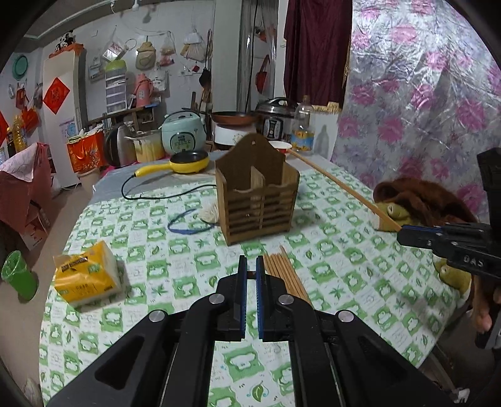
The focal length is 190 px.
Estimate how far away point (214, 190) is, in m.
0.538
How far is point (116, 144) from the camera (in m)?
0.756
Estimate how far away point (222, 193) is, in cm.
32.3
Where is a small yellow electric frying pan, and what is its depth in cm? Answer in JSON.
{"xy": [185, 161], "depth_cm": 64.5}
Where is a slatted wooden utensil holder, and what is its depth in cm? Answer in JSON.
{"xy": [256, 182], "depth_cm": 34.8}
